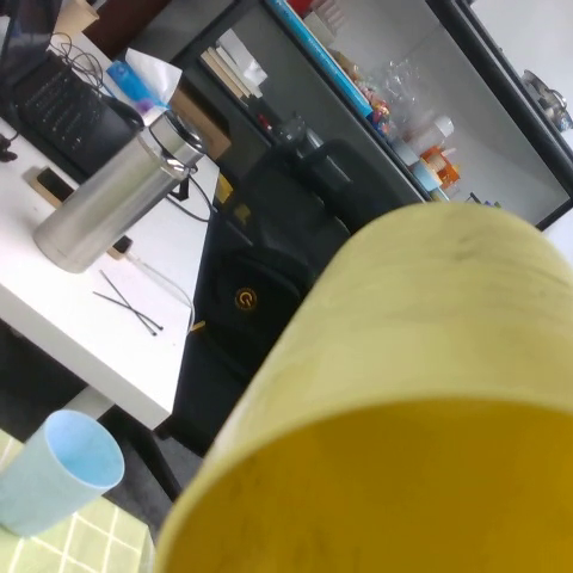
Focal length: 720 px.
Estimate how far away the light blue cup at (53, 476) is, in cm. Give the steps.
Physical size ≈ 7.4 cm
Endpoints: (28, 439), (75, 509)
Size in the image = √((75 - 28)² + (509 - 439)²) = 84 px
Depth = focal length · physical size / size in the image = 720 · 7.4 / 84 = 63.4 cm
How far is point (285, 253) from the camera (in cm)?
213.2
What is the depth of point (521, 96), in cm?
201.9
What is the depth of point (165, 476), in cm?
247.2
